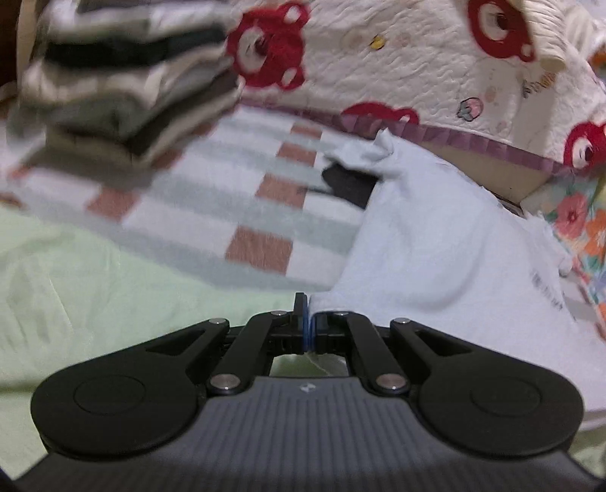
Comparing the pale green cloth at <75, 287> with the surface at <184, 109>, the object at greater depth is the surface at <184, 109>.
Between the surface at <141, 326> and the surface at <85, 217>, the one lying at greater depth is the surface at <85, 217>.
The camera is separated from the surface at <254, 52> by 0.592 m.
